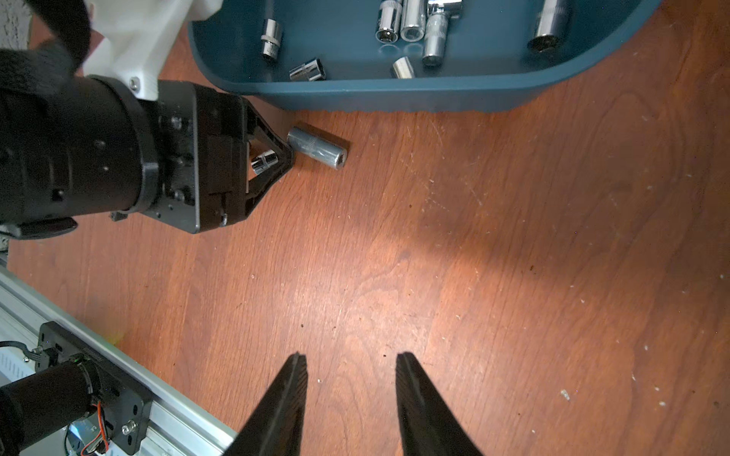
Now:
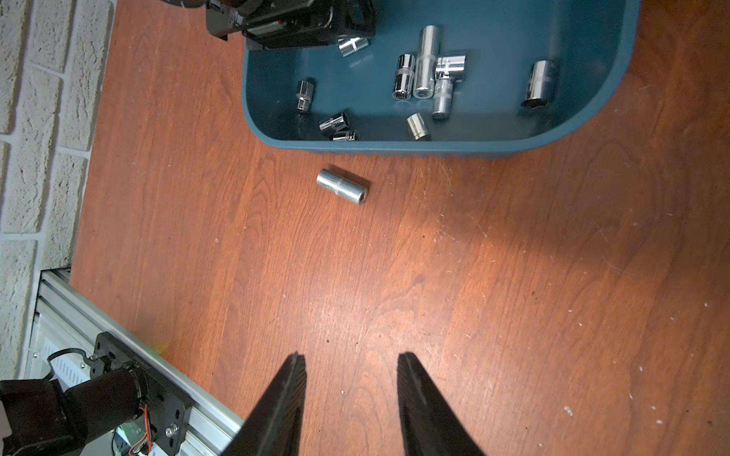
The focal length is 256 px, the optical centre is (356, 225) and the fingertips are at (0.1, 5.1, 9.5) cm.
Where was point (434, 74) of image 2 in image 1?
[426, 8]
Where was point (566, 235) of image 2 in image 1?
[571, 201]
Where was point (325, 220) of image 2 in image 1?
[298, 189]
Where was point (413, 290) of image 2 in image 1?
[398, 267]
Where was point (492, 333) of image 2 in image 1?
[484, 312]
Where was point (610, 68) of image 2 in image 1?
out of view
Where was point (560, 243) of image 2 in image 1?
[564, 210]
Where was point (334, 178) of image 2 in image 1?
[307, 137]
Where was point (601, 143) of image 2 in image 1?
[616, 93]
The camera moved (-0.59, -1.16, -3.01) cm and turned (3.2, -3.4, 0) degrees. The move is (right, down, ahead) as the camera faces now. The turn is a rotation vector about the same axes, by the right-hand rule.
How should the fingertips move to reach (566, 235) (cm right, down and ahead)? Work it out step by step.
In image 1: (571, 201)
Lens distortion: small
With the camera's turn undone = (571, 201) rotated by (-3.2, 3.4, 0) degrees = (597, 214)
Parallax in x = 597 - 566 = 31 px
Pixels from centre = 597 - 356 = 241 px
Depth = (focal length * move right - pixels from centre * move ahead) / parallax = (256 * (-0.59) - 241 * (-3.01)) / 31 = (-151.04 - (-725.41)) / 31 = 574.37 / 31 = 18.5 cm
Right of the camera = (x - centre x) * depth / focal length = (566 - 356) * 18.5 / 256 = 15.2 cm
Down from the camera = (y - centre y) * depth / focal length = (235 - 225) * 18.5 / 256 = 0.7 cm
Offset = (right, down, depth) - fingertips = (15.2, 0.7, 18.5) - (0.1, 5.1, 9.5) = (15.1, -4.4, 9.0) cm
Would the fingertips close on that exact spot? no
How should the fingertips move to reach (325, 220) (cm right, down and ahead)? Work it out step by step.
In image 1: (298, 189)
Lens distortion: small, but non-square pixels can throw off triangulation
Depth by eye ≈ 25.2 cm
Right of the camera = (x - centre x) * depth / focal length = (325 - 356) * 25.2 / 256 = -3.1 cm
Down from the camera = (y - centre y) * depth / focal length = (220 - 225) * 25.2 / 256 = -0.5 cm
Offset = (right, down, depth) - fingertips = (-3.1, -0.5, 25.2) - (0.1, 5.1, 9.5) = (-3.2, -5.6, 15.7) cm
Would the fingertips close on that exact spot? no
